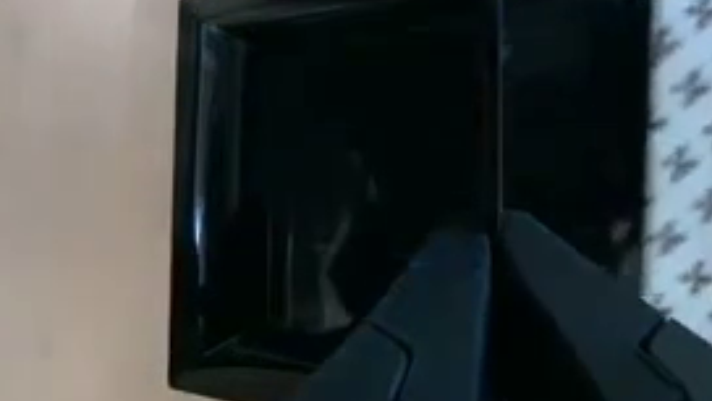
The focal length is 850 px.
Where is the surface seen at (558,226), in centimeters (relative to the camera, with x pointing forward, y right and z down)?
(15.6, 3.7, 0.5)

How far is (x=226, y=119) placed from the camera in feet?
0.45

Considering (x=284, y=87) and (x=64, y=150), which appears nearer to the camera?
(x=284, y=87)

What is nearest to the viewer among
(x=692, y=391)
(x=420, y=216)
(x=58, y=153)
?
(x=692, y=391)

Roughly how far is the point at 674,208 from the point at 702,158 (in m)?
0.01

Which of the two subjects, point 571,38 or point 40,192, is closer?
point 571,38

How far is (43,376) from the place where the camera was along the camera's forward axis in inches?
7.03

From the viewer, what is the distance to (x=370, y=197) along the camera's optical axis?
0.13 meters

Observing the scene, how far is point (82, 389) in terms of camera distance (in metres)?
0.18

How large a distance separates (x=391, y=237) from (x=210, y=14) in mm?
44

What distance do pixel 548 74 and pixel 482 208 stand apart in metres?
0.05

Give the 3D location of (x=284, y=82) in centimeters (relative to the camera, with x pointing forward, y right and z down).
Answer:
(13.6, -1.1, -1.9)

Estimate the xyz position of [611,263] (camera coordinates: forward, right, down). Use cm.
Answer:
(15.8, 4.8, 1.2)

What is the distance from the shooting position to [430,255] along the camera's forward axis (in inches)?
3.59

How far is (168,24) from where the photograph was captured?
0.544 feet

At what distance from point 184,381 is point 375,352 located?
0.07m

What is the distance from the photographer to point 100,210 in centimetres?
17.3

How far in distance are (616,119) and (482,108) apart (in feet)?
0.17

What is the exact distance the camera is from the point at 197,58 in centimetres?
13.5

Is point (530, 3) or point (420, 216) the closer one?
point (420, 216)

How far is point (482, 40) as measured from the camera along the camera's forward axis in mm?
112

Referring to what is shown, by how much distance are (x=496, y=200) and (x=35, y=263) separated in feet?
0.35

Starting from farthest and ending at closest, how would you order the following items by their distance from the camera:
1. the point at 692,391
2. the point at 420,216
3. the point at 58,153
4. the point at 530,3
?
1. the point at 58,153
2. the point at 530,3
3. the point at 420,216
4. the point at 692,391
